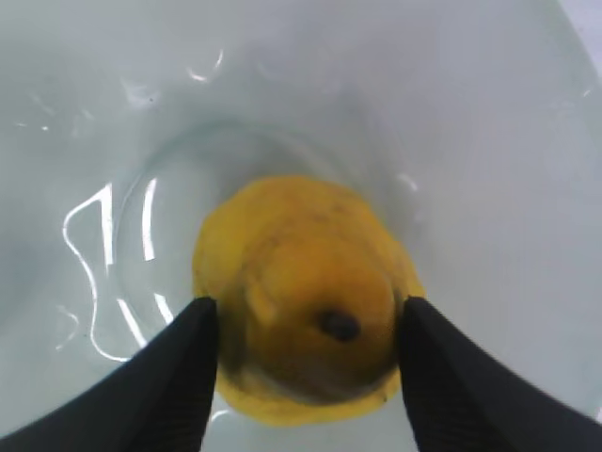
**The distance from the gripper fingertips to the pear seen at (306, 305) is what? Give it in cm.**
Looks like 2.1 centimetres.

